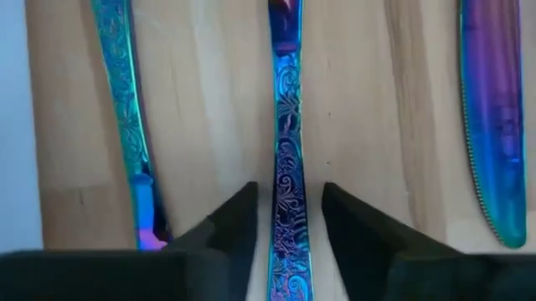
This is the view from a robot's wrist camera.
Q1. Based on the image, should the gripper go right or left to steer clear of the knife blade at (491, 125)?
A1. left

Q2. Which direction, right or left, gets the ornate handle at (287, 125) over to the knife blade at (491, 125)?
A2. right

